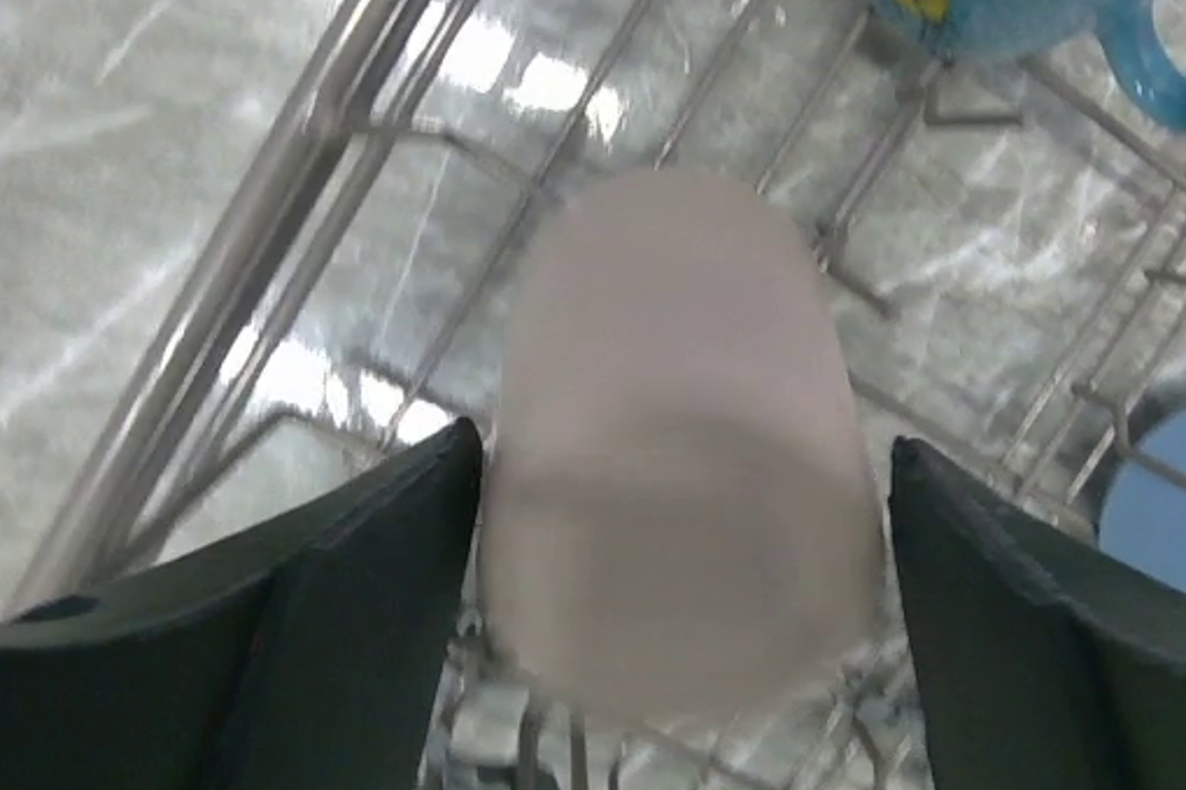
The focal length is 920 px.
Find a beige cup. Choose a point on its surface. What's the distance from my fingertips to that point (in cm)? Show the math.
Where the fingertips would meet: at (685, 452), depth ~ 14.9 cm
Beige cup: at (681, 565), depth ~ 12.9 cm
Forward = object depth - fingertip depth = 12.9 - 14.9 = -2.0 cm
Right of the fingertips ~ 0.0 cm
Down from the fingertips ~ 1.4 cm
Total distance = sqrt(forward**2 + right**2 + down**2) = sqrt((-2.0)**2 + 0.0**2 + 1.4**2) = 2.4 cm
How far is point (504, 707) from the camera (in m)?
0.320
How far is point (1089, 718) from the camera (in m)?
0.070
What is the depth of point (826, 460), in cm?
13.1
